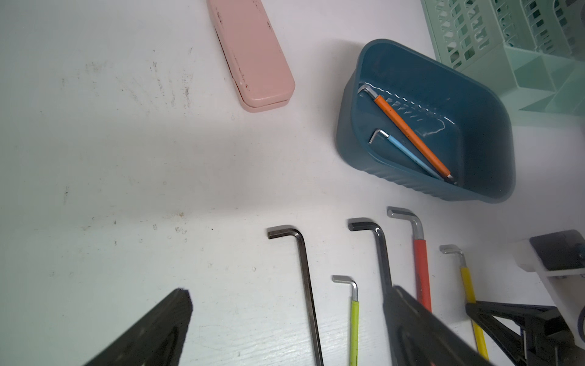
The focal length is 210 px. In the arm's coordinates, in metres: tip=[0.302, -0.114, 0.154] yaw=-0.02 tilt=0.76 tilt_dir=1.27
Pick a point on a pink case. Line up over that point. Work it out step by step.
Pink case: at (254, 56)
Spot straight below the gripper: (257, 262)
Error right in the picture ≈ -0.014 m
Error up in the picture ≈ 0.230 m
Picture right, in the arm's axes = (cos(yaw), sin(yaw)) = (cos(-0.02), sin(-0.02)) = (1.000, -0.020)
Picture up, in the arm's axes = (-sin(yaw), cos(yaw)) = (0.020, 1.000)
Move = error right × picture right + error up × picture up = -0.014 × (1.000, -0.020) + 0.230 × (0.020, 1.000) = (-0.009, 0.230) m
New position = tip + move = (0.302, -0.114) + (-0.009, 0.230) = (0.293, 0.116) m
Distance to move = √((-0.009)² + 0.230²) = 0.230 m
Lined up before moving (within 0.02 m)? 0.230 ≥ 0.02, so no
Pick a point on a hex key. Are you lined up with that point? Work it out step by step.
Hex key: at (291, 231)
Spot straight below the gripper: (257, 262)
Error right in the picture ≈ 0.038 m
Error up in the picture ≈ 0.031 m
Picture right, in the arm's axes = (cos(yaw), sin(yaw)) = (cos(-0.02), sin(-0.02)) = (1.000, -0.020)
Picture up, in the arm's axes = (-sin(yaw), cos(yaw)) = (0.020, 1.000)
Move = error right × picture right + error up × picture up = 0.038 × (1.000, -0.020) + 0.031 × (0.020, 1.000) = (0.039, 0.030) m
New position = tip + move = (0.302, -0.114) + (0.039, 0.030) = (0.341, -0.084) m
Distance to move = √(0.039² + 0.030²) = 0.049 m
Lined up (within 0.02 m)? 0.049 ≥ 0.02, so no
